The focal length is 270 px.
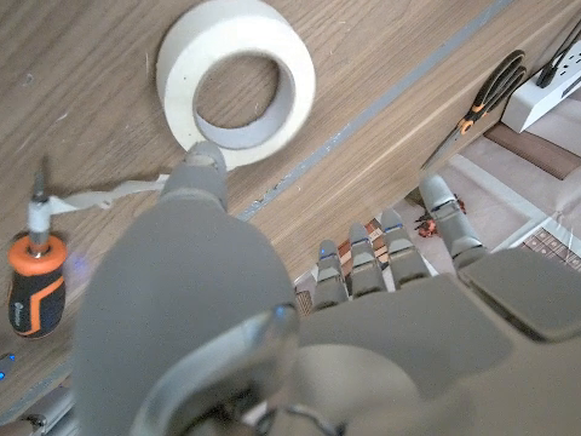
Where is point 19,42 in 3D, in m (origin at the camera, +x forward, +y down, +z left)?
(0.157, -0.086, 0.144)

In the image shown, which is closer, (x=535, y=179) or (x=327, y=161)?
(x=327, y=161)

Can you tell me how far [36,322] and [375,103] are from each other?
1.312 feet

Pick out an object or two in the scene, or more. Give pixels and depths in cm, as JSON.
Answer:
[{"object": "roll", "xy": [236, 80], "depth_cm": 22.4}]

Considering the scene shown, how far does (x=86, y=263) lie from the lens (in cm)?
28.1

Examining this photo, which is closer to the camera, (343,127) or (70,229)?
(70,229)

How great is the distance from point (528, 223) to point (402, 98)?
0.307 m

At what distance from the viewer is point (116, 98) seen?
19.5cm

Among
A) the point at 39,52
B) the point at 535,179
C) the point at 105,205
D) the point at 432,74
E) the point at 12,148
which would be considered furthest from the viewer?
the point at 535,179

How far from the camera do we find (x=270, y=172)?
1.034ft

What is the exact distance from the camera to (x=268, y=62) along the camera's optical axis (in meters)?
0.225

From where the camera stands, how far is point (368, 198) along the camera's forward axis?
18.81 inches

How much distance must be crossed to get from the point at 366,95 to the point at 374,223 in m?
0.297

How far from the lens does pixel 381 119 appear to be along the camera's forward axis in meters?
0.344

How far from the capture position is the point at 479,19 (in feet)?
0.992

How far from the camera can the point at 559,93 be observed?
1.486 ft

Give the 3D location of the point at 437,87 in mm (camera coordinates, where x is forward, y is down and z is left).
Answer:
(353, -161, -199)

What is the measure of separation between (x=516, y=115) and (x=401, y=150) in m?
0.259
